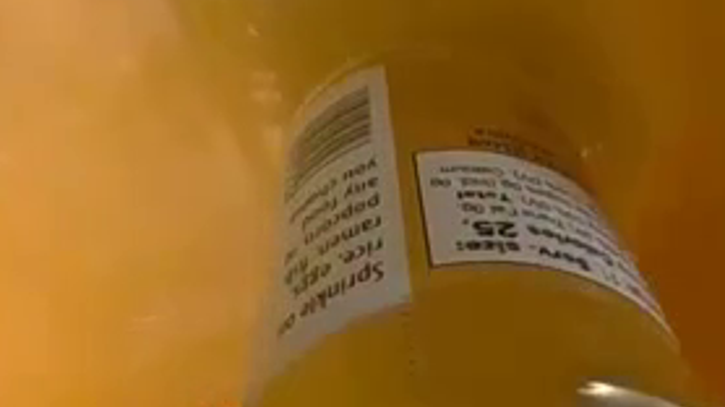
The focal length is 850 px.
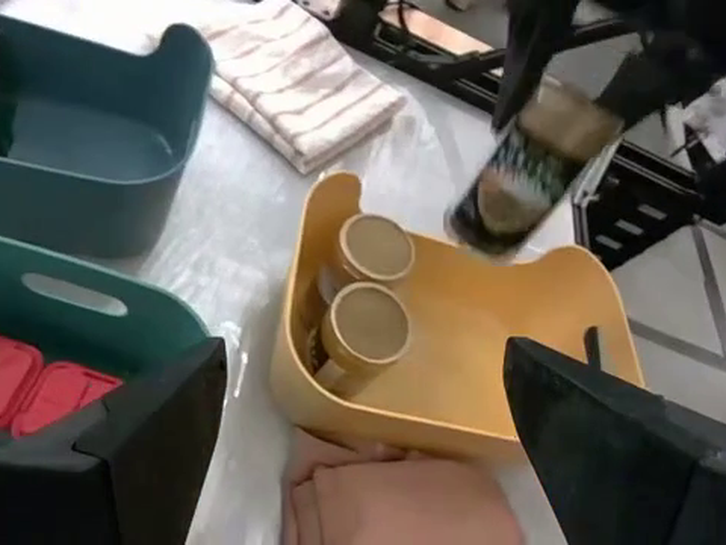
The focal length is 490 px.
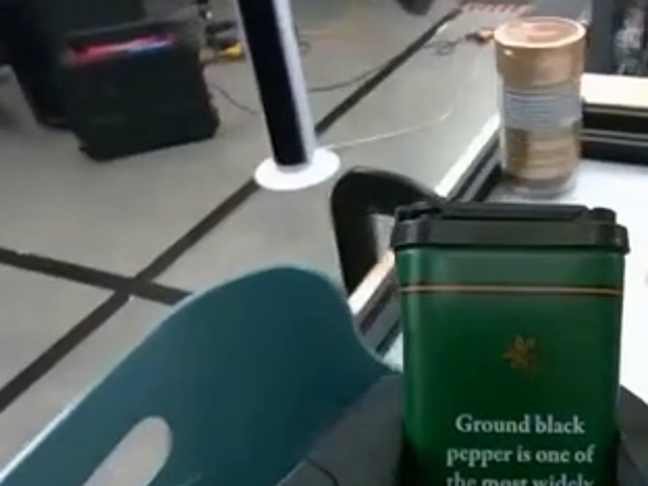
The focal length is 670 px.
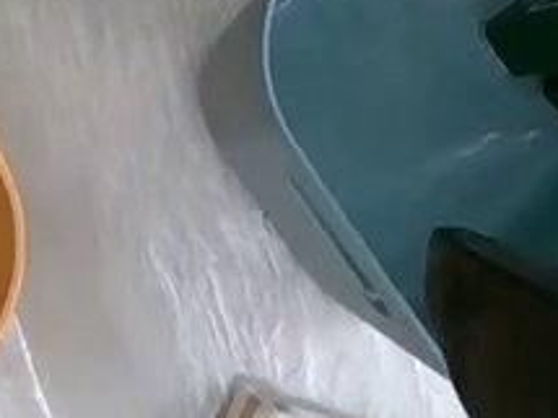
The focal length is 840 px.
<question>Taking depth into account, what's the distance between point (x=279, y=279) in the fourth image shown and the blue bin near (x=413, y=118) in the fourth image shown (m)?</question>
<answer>0.099m</answer>
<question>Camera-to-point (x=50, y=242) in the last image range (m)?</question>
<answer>0.354m</answer>
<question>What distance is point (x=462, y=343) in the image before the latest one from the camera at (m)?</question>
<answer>0.082m</answer>
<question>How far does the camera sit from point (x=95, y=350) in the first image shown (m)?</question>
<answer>0.222m</answer>
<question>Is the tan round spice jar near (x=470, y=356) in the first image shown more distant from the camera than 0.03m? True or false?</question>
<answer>true</answer>
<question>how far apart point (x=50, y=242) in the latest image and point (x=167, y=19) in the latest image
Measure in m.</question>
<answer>0.112m</answer>
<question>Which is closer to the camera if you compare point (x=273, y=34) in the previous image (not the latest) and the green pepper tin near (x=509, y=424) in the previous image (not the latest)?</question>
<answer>the green pepper tin near (x=509, y=424) in the previous image (not the latest)</answer>
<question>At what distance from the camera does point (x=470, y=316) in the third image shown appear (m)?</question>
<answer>0.082m</answer>
